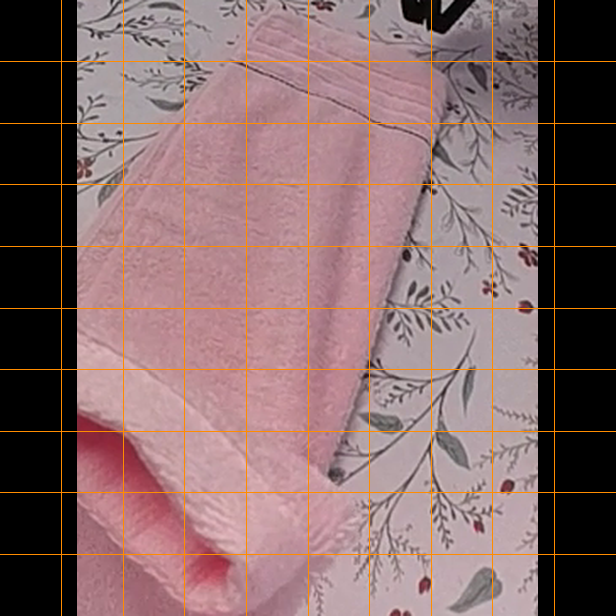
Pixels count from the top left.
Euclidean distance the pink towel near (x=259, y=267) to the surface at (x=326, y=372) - 6.5 centimeters
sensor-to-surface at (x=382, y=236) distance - 32.4 centimeters
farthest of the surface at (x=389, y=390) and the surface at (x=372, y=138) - the surface at (x=372, y=138)
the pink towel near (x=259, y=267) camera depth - 29.8 centimeters
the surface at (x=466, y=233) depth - 34.8 centimeters
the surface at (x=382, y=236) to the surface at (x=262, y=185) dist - 7.3 centimeters
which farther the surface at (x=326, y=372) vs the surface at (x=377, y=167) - the surface at (x=377, y=167)
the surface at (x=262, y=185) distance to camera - 31.8 centimeters
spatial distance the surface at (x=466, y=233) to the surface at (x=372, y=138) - 8.2 centimeters
